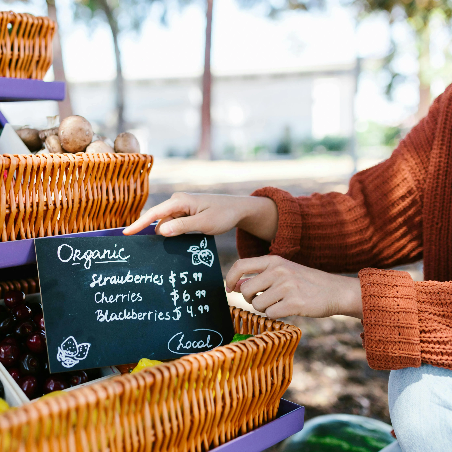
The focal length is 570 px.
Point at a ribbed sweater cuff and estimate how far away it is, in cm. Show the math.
Pixel: (390, 318)
Endpoints: (383, 270), (395, 369)
Size in pixels = √((395 - 383)² + (369 - 270)²) = 100 px
Real size ≈ 12.8 cm
Distance = focal length · real size / size in pixels = 570 · 12.8 / 100 = 73.0 cm
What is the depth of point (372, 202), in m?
0.967
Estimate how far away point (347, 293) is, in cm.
77.2
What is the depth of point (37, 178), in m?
0.720
